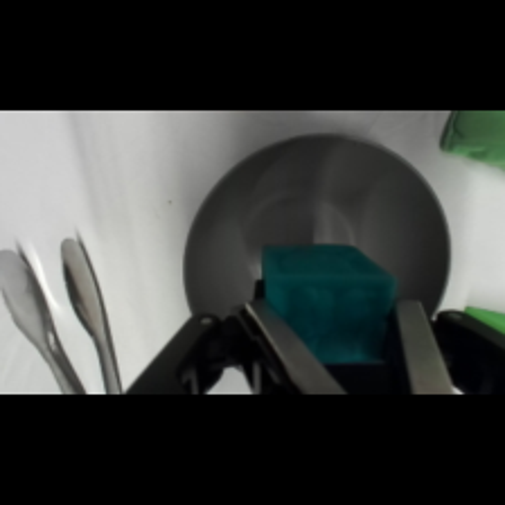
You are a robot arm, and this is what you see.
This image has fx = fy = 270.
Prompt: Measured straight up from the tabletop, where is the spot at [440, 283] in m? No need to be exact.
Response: 0.06

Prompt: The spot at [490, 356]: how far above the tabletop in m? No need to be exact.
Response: 0.15

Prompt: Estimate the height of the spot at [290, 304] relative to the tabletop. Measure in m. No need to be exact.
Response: 0.13

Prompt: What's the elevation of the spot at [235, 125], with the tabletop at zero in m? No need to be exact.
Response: 0.00

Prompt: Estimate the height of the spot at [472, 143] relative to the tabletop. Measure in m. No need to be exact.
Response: 0.02

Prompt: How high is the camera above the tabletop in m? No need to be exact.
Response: 0.23

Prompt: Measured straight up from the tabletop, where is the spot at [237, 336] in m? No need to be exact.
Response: 0.14

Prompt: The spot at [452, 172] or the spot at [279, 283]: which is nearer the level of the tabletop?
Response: spot at [452, 172]

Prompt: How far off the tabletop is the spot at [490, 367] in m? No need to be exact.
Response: 0.15

